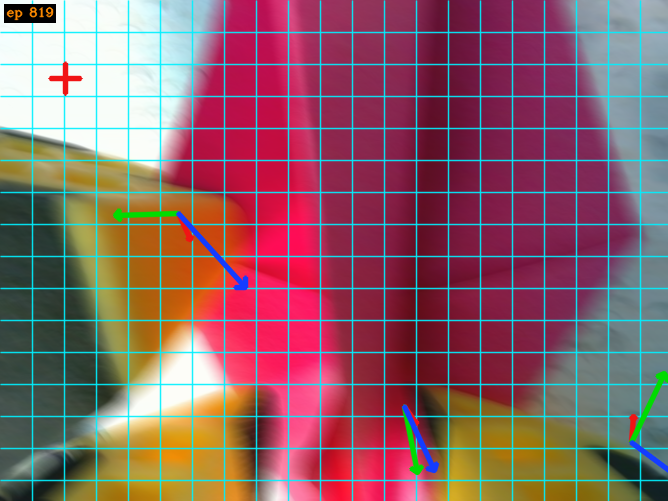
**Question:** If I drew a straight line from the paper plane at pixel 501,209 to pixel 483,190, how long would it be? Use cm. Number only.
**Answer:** 0.5

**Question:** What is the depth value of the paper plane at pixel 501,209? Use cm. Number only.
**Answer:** 7.9

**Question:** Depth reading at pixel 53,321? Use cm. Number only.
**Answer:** 5.7

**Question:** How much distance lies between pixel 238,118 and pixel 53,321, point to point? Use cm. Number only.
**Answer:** 5.2

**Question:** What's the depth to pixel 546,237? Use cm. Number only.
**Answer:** 7.6

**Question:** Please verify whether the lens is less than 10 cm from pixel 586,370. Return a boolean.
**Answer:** True

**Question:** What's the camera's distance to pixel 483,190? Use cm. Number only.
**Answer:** 8.0

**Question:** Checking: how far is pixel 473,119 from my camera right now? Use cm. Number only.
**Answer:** 7.7

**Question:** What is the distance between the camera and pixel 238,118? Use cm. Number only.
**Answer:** 8.7

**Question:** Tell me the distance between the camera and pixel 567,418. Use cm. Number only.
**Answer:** 8.0

